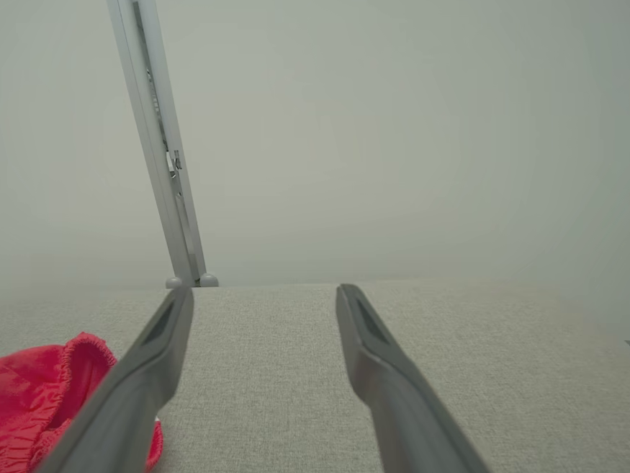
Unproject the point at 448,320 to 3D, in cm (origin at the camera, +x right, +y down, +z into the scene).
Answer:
(12.9, 8.2, 36.4)

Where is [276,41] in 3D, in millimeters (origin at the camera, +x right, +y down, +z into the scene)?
(-63, -310, 583)

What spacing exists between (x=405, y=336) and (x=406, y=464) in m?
0.29

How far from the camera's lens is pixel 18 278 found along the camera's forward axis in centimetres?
71.6

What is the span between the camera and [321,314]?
0.37 metres

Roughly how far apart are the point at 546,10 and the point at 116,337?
73.1cm

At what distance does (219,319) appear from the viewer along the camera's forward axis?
36.1 centimetres

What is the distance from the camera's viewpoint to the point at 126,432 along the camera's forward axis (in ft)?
0.19

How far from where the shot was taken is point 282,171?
0.66m

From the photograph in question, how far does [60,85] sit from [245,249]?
1.452ft

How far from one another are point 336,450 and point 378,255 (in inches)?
20.41

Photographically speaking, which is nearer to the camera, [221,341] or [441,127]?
[221,341]

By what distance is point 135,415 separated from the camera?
61 millimetres

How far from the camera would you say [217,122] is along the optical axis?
622mm

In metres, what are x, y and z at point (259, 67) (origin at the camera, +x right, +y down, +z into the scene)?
(-0.093, -0.277, 0.594)

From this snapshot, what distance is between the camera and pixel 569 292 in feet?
2.45

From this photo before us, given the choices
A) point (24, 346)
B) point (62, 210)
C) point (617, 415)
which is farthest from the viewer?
point (62, 210)

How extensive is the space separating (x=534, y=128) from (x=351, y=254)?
36.1 cm

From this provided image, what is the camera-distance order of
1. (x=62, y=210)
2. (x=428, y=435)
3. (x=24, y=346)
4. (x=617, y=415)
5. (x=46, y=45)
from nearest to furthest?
1. (x=428, y=435)
2. (x=617, y=415)
3. (x=24, y=346)
4. (x=46, y=45)
5. (x=62, y=210)

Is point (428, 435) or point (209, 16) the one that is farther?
point (209, 16)

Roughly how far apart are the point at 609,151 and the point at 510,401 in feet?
1.88

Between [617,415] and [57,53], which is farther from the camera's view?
[57,53]

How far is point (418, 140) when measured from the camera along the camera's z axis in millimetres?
643
